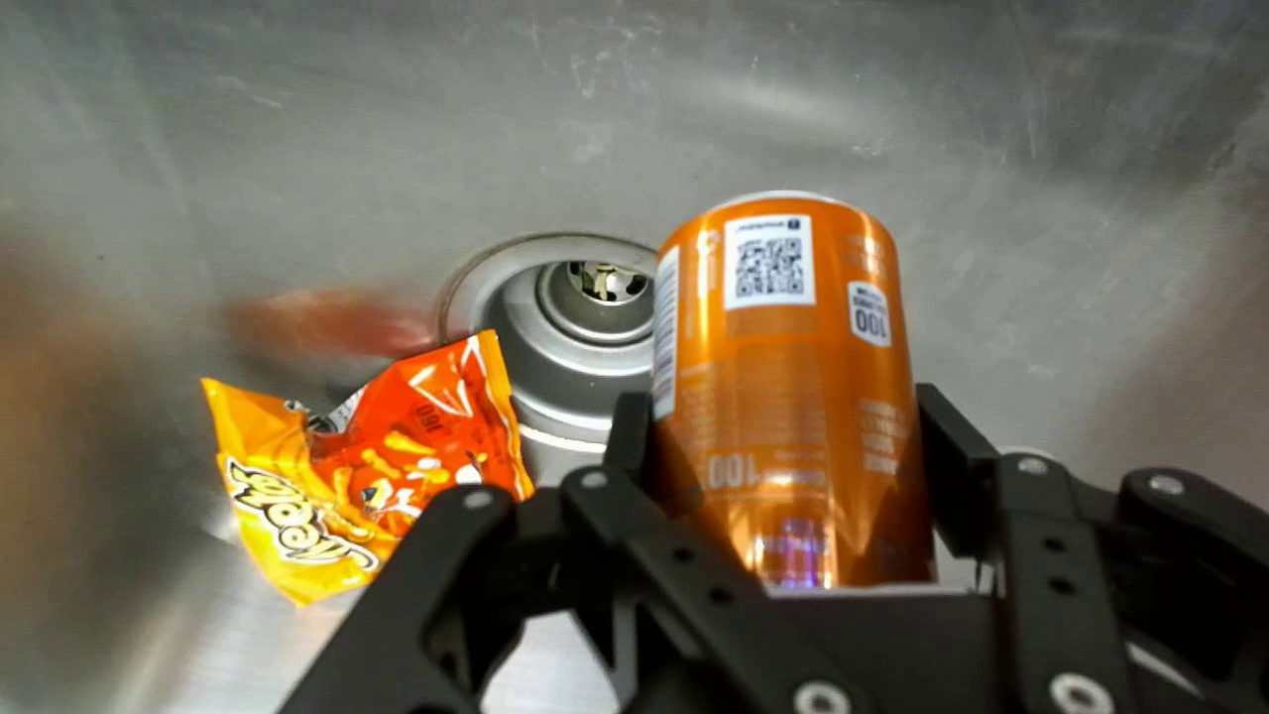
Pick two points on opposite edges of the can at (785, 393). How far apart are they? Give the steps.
Actual span: about 5.2 cm
Edges: (653, 407), (912, 380)
Apparent span = sqrt((912 - 653)^2 + (407 - 380)^2) = 260 px
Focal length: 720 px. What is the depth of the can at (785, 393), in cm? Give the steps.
Depth = focal length * actual span / apparent span = 720 * 5.2 / 260 = 14.4 cm
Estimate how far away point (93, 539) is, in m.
0.268
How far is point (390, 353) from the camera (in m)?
0.285
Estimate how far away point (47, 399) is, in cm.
23.7
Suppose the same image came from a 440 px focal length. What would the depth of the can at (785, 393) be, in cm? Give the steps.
Depth = focal length * actual span / apparent span = 440 * 5.2 / 260 = 8.8 cm
